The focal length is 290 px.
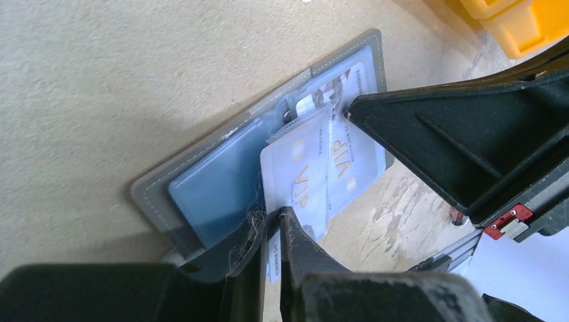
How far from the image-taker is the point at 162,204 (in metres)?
0.121

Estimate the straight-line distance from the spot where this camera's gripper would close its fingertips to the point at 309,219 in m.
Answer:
0.031

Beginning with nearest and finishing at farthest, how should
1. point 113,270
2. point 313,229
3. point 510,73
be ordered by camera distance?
point 113,270 < point 510,73 < point 313,229

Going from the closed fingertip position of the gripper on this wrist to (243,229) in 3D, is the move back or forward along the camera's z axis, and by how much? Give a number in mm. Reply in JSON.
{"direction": "back", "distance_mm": 42}

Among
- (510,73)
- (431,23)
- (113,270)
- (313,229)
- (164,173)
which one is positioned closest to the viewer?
(113,270)

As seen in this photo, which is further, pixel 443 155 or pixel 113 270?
pixel 443 155

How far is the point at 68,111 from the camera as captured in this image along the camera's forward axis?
0.297ft

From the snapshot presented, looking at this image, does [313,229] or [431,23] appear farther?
[431,23]

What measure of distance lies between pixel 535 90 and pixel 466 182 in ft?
0.162

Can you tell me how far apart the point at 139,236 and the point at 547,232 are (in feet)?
0.573

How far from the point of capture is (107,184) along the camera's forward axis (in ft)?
0.346

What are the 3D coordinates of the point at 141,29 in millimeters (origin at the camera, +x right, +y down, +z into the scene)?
(-49, -45, 96)

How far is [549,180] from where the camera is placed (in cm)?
11.7

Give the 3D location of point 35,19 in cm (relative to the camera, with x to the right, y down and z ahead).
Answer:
(-7.0, -4.0, 7.9)

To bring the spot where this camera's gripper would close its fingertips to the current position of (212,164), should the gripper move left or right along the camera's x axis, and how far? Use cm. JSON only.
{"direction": "left", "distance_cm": 2.5}

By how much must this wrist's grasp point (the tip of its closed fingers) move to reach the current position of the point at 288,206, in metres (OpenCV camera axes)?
(0.007, -0.003, 0.004)

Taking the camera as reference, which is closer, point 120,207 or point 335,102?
point 120,207

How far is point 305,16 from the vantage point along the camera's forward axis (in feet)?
0.450

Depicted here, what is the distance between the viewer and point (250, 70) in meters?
0.128

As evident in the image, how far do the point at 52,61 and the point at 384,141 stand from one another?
0.143 metres

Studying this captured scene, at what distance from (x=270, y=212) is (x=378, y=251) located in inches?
7.79

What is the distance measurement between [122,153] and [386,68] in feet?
0.549

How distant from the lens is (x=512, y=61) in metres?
0.371

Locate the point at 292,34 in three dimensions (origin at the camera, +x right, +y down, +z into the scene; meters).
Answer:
(0.002, -0.061, 0.136)

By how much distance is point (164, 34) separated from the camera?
0.331 feet

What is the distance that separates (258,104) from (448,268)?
19.83 inches

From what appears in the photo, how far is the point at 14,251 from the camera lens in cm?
9.4
